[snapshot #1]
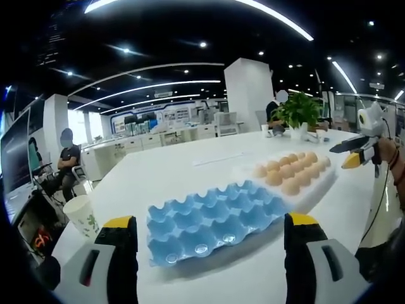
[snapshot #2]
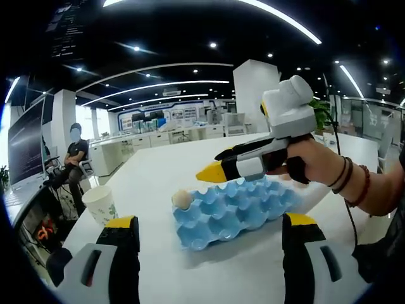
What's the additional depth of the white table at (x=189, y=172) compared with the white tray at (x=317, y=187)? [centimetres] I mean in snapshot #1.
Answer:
28.4 centimetres
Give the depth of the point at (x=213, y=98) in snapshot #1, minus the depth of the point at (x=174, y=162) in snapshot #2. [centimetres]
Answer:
577.6 centimetres
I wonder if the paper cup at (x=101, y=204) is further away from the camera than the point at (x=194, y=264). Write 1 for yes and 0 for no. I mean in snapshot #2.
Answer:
1
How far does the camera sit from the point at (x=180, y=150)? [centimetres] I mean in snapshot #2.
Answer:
86.5 centimetres
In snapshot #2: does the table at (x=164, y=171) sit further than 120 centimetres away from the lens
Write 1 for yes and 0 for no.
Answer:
0
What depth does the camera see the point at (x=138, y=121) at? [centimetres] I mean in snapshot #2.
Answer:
550.6 centimetres
